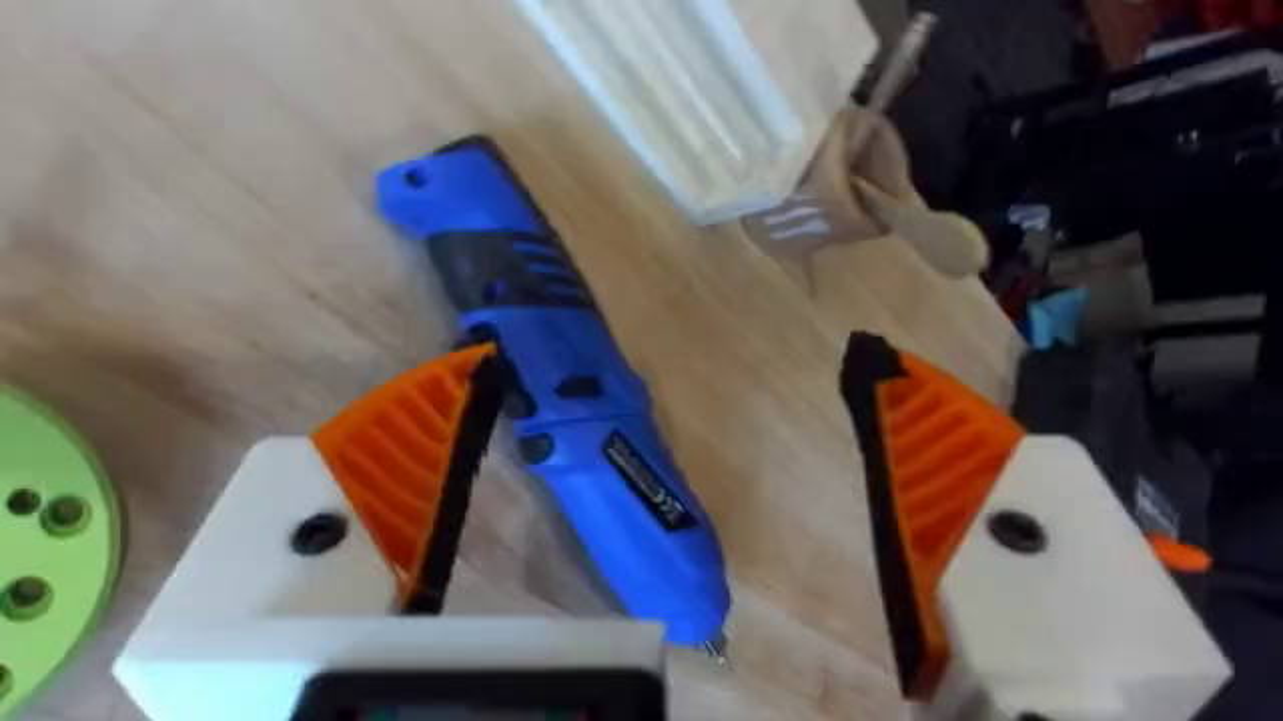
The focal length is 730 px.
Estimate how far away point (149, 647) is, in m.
0.098
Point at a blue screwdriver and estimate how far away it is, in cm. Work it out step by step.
Pixel: (552, 419)
Opposite edges: (516, 434), (632, 367)
Span in the image = √((632 - 516)² + (434 - 367)²) = 134 px
True span ≈ 4.8 cm
Depth = focal length × true span / span in the image = 730 × 4.8 / 134 = 26.1 cm
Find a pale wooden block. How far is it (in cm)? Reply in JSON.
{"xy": [690, 81], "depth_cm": 30.8}
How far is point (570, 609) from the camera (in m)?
0.285
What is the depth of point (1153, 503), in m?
0.493
